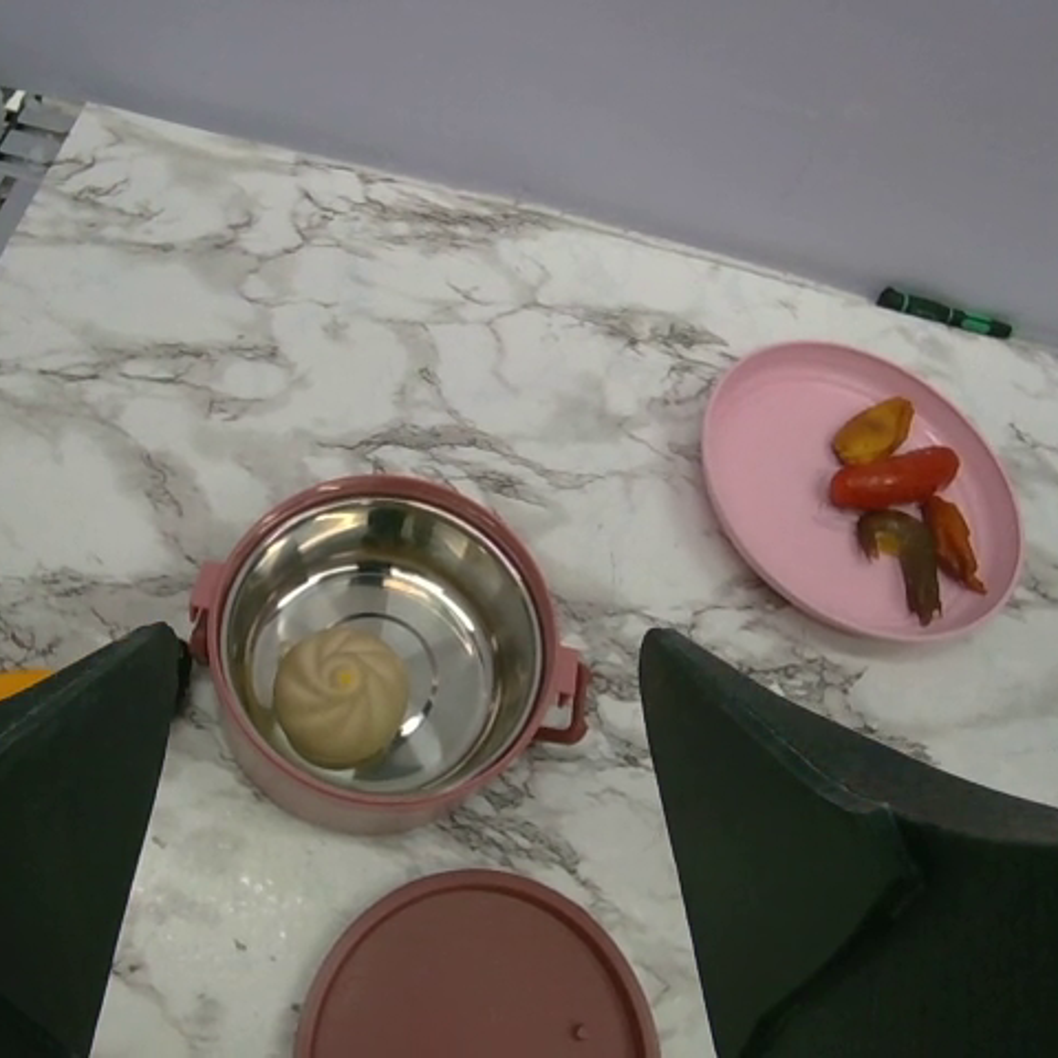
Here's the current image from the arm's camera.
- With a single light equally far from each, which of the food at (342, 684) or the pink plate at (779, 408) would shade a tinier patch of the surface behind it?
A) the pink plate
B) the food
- B
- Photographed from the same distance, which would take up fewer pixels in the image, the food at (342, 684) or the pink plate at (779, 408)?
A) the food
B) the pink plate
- A
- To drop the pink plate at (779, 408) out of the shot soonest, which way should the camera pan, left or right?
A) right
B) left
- B
